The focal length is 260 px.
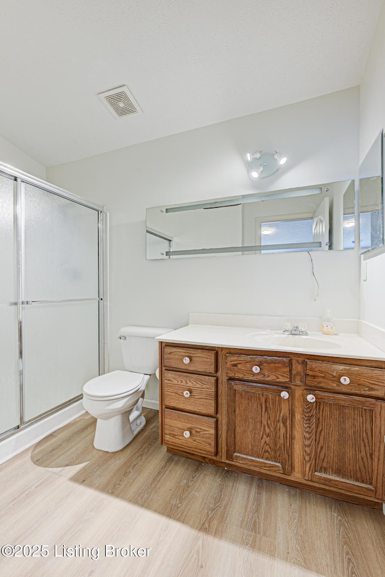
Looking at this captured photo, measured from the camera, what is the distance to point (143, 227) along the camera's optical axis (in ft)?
7.89

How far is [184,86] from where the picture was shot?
6.02ft

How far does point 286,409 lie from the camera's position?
4.58 ft

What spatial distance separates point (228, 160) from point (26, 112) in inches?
65.3

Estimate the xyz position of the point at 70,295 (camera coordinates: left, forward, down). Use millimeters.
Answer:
(1049, 2270, 57)

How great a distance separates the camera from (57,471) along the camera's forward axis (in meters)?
1.62

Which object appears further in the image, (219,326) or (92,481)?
(219,326)

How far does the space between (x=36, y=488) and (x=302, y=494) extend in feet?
4.83

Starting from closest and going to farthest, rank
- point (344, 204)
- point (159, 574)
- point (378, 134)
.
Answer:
1. point (159, 574)
2. point (378, 134)
3. point (344, 204)

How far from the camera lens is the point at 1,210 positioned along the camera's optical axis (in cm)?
176

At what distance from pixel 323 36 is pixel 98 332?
2702 mm

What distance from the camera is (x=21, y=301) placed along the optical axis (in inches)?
74.0

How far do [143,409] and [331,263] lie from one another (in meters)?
1.98

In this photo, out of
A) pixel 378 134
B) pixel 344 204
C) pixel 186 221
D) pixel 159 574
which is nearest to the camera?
pixel 159 574

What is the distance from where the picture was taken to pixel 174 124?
7.13ft

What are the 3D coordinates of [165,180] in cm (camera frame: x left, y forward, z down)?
(24, 231, -94)

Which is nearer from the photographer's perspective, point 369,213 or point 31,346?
point 369,213

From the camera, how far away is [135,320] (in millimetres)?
2449

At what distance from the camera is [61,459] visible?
1728 millimetres

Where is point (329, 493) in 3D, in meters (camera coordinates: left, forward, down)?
(-0.70, 1.35, 1.05)

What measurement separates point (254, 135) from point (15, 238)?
1895mm

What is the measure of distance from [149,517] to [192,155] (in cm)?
242

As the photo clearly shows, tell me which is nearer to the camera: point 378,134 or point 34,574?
point 34,574
